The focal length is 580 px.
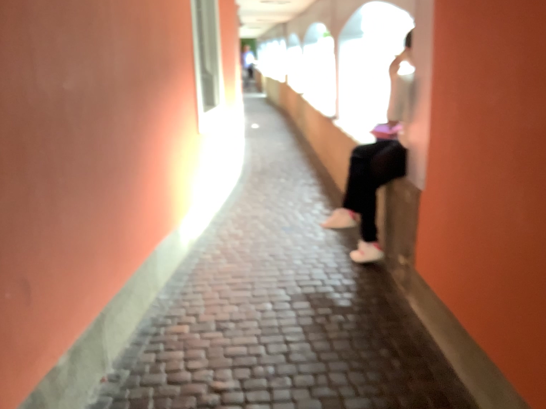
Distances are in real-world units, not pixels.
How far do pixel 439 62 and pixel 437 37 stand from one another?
0.13 m

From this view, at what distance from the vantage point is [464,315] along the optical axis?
2.47 m

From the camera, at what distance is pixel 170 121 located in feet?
11.5

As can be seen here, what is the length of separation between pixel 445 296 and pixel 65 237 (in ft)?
5.63

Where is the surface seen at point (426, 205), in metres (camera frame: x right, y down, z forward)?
(0.80, 0.00, 2.99)

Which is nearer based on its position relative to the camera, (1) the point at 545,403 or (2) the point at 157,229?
(1) the point at 545,403

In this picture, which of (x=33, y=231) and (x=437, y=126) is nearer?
(x=33, y=231)

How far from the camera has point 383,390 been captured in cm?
237

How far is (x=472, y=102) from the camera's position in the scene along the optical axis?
91.6 inches

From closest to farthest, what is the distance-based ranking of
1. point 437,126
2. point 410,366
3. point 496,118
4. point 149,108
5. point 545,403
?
point 545,403 < point 496,118 < point 410,366 < point 437,126 < point 149,108

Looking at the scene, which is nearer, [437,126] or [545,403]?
[545,403]

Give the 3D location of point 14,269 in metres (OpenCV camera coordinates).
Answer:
(-0.78, 0.20, 1.77)

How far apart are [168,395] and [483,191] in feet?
4.95

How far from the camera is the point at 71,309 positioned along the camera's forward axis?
216 centimetres

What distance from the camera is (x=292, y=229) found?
15.2 ft

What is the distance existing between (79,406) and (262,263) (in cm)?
183

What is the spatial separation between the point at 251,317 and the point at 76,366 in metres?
1.08

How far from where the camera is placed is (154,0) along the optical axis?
10.2 feet

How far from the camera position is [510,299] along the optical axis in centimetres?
202

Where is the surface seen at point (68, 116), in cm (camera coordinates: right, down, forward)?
(-74, -32, 213)

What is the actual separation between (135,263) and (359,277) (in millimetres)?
1402

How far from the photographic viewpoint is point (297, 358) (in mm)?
2648

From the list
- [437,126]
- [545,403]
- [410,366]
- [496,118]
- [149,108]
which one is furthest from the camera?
[149,108]
